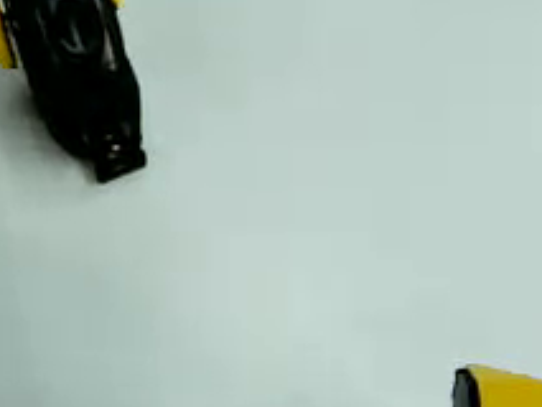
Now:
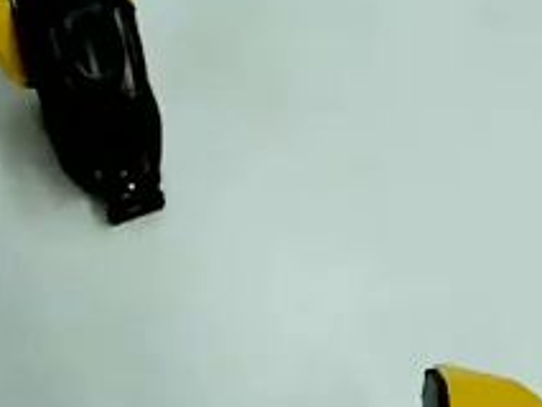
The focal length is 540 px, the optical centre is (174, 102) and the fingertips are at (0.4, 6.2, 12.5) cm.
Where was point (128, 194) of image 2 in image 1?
[113, 155]
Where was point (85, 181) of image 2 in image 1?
[72, 146]
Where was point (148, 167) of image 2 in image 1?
[129, 131]
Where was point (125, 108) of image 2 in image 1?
[107, 79]
